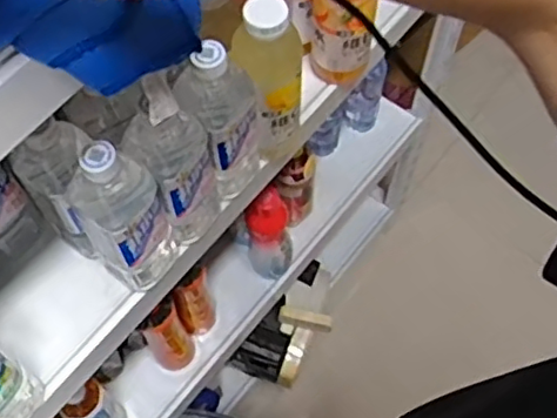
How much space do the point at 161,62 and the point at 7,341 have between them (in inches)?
16.00

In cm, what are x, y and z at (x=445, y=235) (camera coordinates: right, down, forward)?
(30.8, 4.9, 134.5)

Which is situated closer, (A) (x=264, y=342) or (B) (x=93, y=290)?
(B) (x=93, y=290)

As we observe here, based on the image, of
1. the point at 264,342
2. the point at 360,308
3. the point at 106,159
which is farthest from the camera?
the point at 360,308

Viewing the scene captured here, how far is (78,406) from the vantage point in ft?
2.967

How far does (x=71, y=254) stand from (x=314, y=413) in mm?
1097

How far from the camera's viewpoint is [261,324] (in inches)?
54.10

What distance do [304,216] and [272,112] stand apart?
52.8cm

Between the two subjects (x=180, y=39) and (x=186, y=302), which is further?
(x=186, y=302)

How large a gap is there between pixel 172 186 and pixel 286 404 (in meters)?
1.203

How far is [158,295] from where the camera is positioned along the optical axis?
743 millimetres

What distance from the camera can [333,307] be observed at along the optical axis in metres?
1.602

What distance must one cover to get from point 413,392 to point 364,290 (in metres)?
0.259

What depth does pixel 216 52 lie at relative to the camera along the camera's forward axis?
595mm

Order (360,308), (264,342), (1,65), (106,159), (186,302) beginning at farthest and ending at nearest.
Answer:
(360,308)
(264,342)
(186,302)
(106,159)
(1,65)

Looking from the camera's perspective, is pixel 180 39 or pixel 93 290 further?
pixel 93 290

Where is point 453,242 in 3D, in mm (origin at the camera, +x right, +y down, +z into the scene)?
(320, 62, 1341)

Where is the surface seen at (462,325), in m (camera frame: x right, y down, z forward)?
(0.358, 0.228, 1.424)

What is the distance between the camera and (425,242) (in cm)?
138.3

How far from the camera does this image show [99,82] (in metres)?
0.381

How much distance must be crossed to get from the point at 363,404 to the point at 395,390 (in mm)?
92

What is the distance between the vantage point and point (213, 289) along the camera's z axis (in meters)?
1.181

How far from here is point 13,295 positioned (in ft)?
2.322
